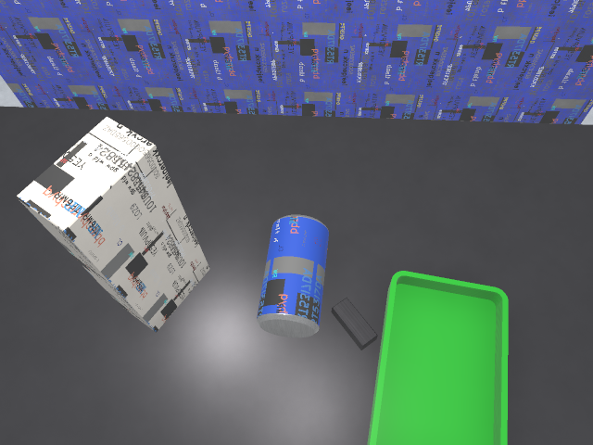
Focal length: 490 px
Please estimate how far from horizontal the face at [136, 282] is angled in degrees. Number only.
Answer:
90
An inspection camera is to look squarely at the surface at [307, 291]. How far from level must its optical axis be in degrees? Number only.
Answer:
57
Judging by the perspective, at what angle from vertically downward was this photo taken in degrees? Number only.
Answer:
30
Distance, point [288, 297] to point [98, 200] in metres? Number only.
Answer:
0.21
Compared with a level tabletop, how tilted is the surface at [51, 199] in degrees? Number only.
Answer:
0
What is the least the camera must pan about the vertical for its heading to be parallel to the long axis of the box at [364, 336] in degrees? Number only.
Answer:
32
